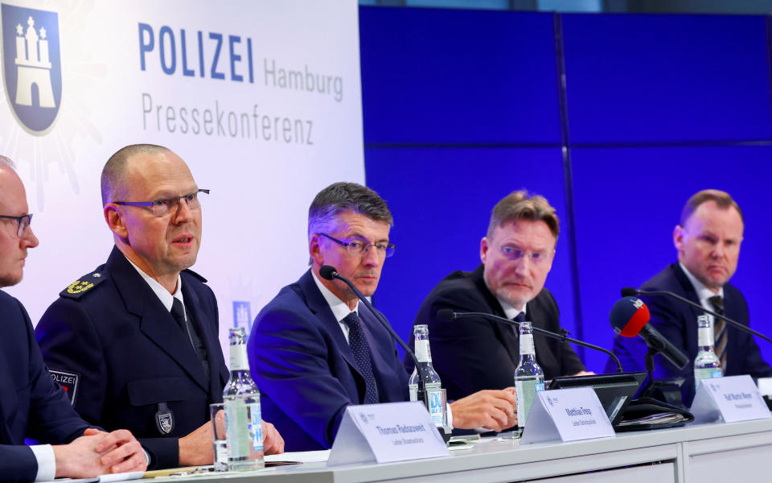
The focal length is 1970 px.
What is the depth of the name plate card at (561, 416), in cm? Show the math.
Edge pixels: (519, 441), (615, 434)
True size across the view: about 18.7 cm
Size in pixels = sqrt((615 - 519)^2 + (441 - 434)^2) = 96 px
Distance from the camera = focal length * true size / size in pixels = 1970 * 18.7 / 96 = 383.7 cm
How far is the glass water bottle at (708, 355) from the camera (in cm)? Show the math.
Edge pixels: (708, 314), (708, 378)
True size across the view: about 19.3 cm
Size in pixels = 378 - 314 = 64 px
Distance from the camera = focal length * true size / size in pixels = 1970 * 19.3 / 64 = 594.1 cm
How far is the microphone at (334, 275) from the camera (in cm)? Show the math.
Edge pixels: (321, 265), (427, 397)
True size across the view: about 40.2 cm
Size in pixels = sqrt((427 - 321)^2 + (397 - 265)^2) = 169 px
Distance from the camera = focal length * true size / size in pixels = 1970 * 40.2 / 169 = 468.6 cm
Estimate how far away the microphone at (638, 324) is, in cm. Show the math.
Edge pixels: (623, 296), (680, 369)
True size across the view: about 24.6 cm
Size in pixels = sqrt((680 - 623)^2 + (369 - 296)^2) = 93 px
Distance from the camera = focal length * true size / size in pixels = 1970 * 24.6 / 93 = 521.1 cm
